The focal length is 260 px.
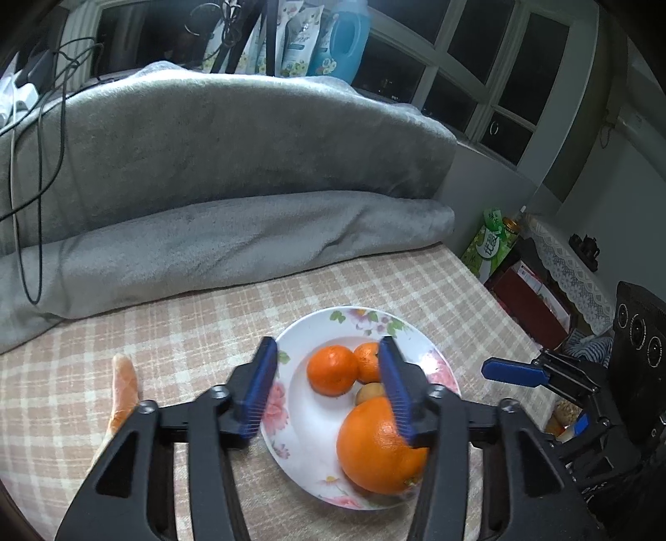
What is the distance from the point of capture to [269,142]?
22.5 centimetres

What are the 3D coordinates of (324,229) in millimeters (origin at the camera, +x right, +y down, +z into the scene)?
(-5, -56, 299)

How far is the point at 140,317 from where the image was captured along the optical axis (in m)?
0.197

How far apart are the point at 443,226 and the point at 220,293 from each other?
0.366 metres

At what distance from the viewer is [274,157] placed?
0.241m

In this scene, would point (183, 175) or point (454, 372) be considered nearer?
point (183, 175)

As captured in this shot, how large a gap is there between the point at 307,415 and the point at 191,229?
0.194m

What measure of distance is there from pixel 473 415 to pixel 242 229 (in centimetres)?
24.5

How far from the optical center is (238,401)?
0.236 ft

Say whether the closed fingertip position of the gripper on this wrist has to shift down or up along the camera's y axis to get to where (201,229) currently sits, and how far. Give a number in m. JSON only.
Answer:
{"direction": "up", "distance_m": 0.080}

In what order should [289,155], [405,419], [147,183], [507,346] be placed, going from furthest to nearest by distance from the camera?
1. [507,346]
2. [289,155]
3. [147,183]
4. [405,419]

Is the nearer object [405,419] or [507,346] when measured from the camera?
[405,419]

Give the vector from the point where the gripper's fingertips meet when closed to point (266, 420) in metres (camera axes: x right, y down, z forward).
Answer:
(-0.041, 0.061, 0.018)

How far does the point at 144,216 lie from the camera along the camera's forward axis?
0.194 m

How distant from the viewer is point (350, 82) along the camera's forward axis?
47.9cm

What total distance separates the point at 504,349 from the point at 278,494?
13.41 inches

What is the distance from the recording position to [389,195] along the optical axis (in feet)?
1.238

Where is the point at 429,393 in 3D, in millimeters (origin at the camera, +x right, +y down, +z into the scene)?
(34, 39, 74)

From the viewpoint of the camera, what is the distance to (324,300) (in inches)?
11.11

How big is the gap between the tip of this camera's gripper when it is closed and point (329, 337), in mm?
95

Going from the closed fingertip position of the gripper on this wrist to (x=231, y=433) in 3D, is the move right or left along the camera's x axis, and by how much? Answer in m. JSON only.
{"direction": "left", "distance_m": 0.028}

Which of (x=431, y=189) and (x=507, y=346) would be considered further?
(x=431, y=189)

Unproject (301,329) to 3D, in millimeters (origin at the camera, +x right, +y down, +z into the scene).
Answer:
(-23, 44, 210)

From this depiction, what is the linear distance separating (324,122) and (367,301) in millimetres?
209

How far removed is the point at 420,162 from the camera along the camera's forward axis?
350 mm

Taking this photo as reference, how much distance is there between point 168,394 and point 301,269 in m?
0.195

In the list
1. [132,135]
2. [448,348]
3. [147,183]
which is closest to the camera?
[132,135]
